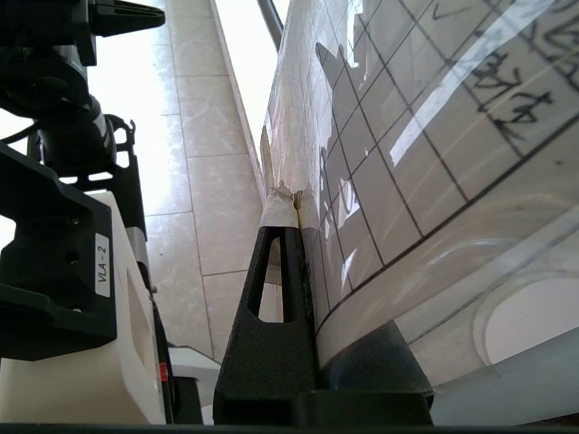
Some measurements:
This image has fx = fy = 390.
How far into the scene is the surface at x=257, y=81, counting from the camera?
It's roughly 159 cm from the lens.
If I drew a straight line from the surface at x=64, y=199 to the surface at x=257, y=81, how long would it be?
My estimate is 148 cm.
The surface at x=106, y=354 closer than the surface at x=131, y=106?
yep
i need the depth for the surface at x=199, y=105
Roughly 200 cm.
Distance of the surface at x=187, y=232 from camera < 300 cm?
yep
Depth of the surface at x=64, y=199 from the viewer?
Its depth is about 21 cm.
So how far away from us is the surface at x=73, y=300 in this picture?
Estimated at 19 cm.
